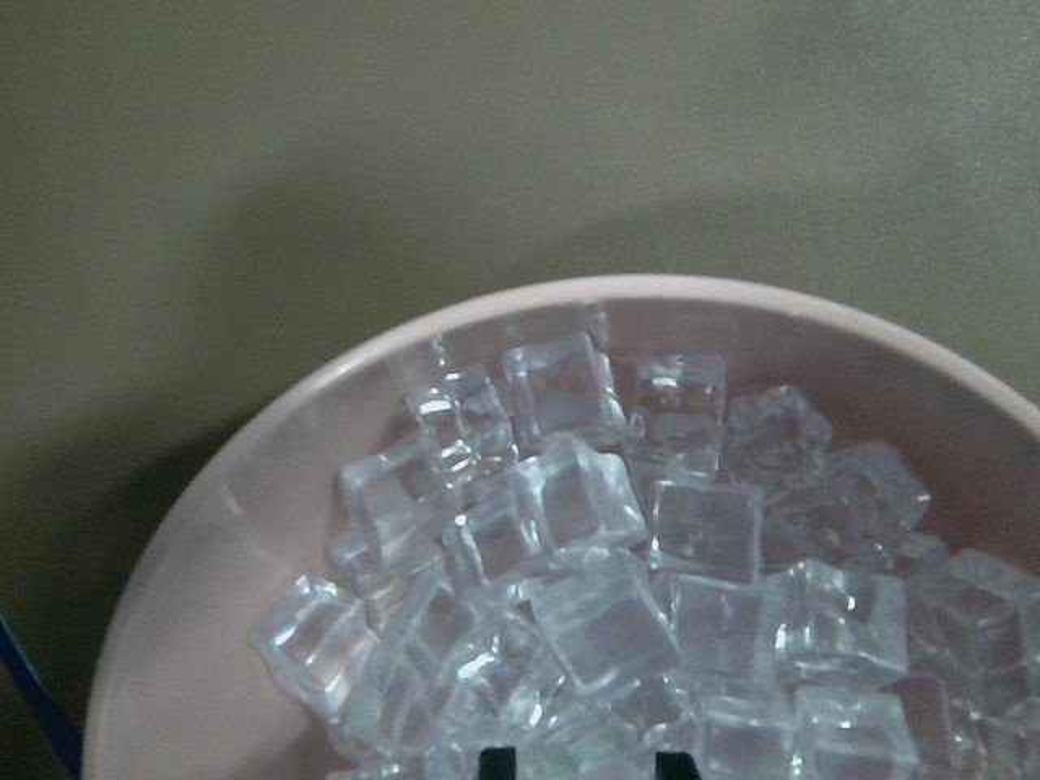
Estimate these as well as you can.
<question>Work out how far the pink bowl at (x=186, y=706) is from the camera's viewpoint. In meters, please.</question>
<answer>Around 0.160 meters.</answer>
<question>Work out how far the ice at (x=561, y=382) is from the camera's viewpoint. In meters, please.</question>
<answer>Around 0.164 meters.</answer>
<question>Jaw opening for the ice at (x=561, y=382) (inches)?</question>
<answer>roughly 0.9 inches</answer>
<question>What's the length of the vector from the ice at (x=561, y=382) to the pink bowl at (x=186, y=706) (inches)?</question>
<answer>Roughly 4.2 inches in a straight line.</answer>
